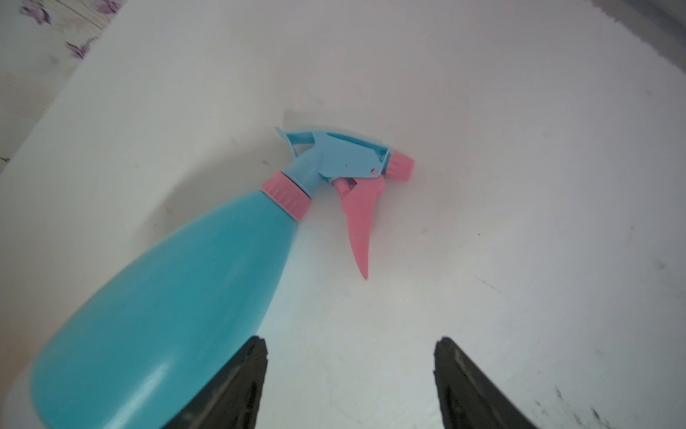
From where the picture was taken, the spot at pixel (453,72) is about 14.9 cm away.
Behind the spot at pixel (100,390), at a greater camera distance, sits the spot at pixel (143,128), by 11.6 cm.
The distance of the spot at pixel (608,250) from the spot at pixel (100,390) is about 23.9 cm.
The scene depth at the spot at pixel (608,250) is 12.7 cm.
The distance of the spot at pixel (453,72) from the spot at pixel (586,369) is about 17.1 cm.
